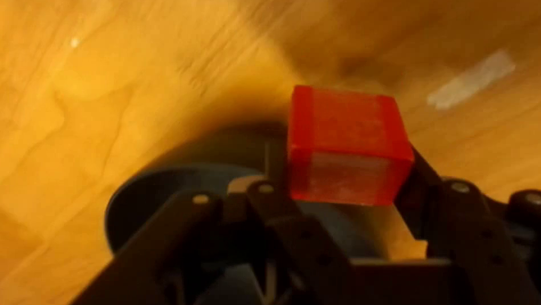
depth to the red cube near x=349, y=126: 6 inches.
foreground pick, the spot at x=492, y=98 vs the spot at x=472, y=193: The spot at x=472, y=193.
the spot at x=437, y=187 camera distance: 5 inches.
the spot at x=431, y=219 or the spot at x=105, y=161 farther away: The spot at x=105, y=161.
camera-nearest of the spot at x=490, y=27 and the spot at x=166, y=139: The spot at x=490, y=27.
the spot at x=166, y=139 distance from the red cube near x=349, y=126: 6 inches.
